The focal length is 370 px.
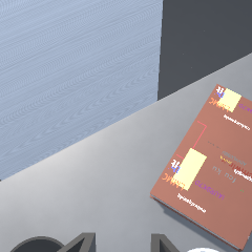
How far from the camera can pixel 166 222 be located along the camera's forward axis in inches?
17.17

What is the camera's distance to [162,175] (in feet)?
1.444

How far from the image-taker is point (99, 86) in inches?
38.54

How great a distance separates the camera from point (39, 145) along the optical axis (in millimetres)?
1086

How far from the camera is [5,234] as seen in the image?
0.440 metres
